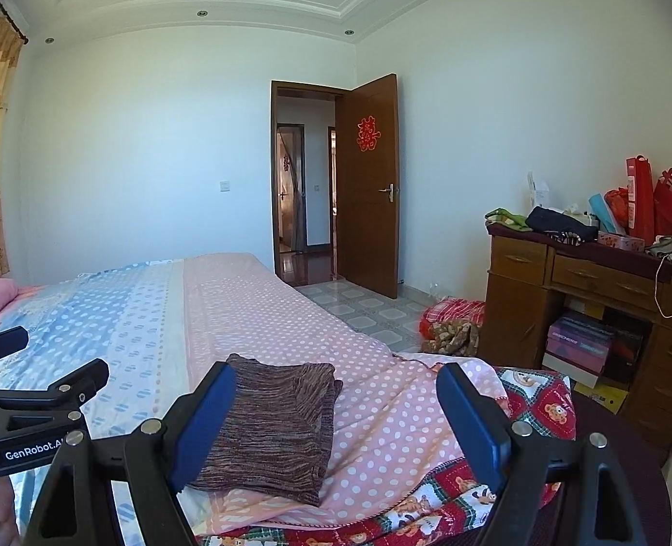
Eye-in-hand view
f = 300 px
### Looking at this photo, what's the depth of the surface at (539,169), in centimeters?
135.7 cm

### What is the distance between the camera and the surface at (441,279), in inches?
87.8 in

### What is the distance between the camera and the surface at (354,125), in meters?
2.713 m

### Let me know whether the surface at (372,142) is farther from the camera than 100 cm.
Yep

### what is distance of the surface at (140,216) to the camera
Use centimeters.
209.9 cm

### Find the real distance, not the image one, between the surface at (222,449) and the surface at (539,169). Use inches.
73.8 in

